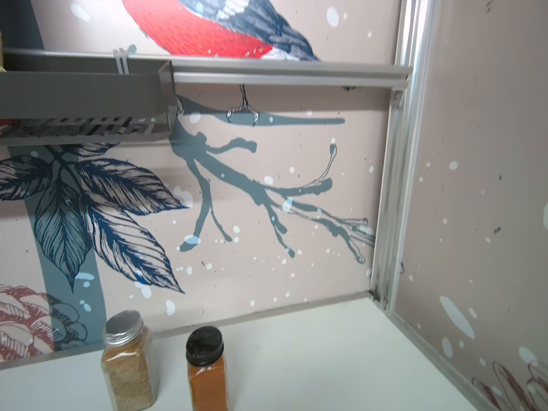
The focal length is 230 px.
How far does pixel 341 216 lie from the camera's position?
553 millimetres

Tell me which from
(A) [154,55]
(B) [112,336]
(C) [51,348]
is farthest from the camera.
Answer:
(C) [51,348]

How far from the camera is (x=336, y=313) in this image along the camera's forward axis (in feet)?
1.646

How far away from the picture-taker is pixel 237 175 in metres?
0.459

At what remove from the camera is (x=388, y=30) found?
471 millimetres

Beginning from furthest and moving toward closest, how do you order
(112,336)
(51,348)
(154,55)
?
(51,348), (154,55), (112,336)

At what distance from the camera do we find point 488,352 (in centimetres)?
37.8

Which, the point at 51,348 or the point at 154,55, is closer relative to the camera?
the point at 154,55

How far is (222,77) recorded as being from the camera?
37.7 centimetres

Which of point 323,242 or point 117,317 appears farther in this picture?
point 323,242

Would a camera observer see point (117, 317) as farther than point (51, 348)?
No

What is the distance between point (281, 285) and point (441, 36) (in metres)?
0.530

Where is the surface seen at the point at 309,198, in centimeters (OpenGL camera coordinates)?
(7.5, 1.5, -51.6)

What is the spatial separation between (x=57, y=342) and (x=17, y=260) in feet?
0.590

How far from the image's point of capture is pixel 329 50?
453mm

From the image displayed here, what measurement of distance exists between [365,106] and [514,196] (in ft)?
0.915

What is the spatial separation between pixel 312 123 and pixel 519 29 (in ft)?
0.936

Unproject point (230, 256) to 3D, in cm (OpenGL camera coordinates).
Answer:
(-9.7, -10.3, -49.7)

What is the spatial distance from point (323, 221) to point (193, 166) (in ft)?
1.012

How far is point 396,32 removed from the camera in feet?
1.561

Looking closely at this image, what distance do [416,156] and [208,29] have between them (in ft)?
1.444

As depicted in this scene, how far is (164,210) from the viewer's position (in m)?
0.436

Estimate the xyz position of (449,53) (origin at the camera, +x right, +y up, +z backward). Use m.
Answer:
(0.280, 0.228, -0.396)
